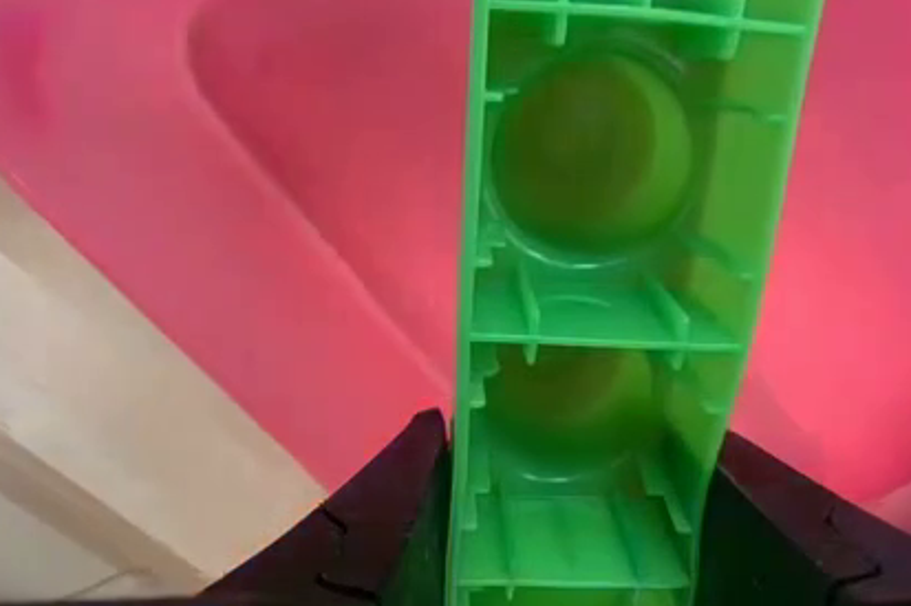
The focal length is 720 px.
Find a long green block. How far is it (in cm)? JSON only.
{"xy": [629, 269], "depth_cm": 9.6}
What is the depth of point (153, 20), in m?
0.158
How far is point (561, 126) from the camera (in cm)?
9.0
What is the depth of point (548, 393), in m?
0.099
